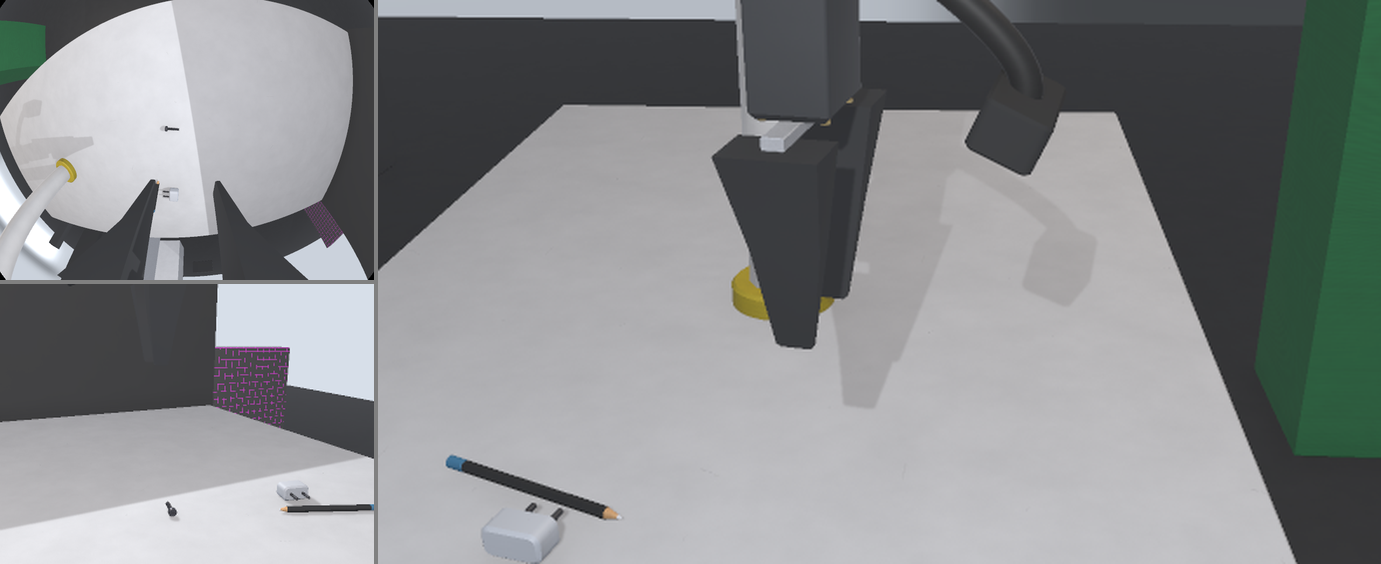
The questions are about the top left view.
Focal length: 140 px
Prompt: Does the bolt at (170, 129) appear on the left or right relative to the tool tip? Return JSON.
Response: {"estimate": "left"}

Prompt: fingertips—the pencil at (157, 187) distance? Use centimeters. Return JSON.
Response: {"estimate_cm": 27.1}

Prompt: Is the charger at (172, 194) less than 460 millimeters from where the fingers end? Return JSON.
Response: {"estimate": true}

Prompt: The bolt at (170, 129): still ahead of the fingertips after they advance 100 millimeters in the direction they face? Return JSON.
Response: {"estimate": true}

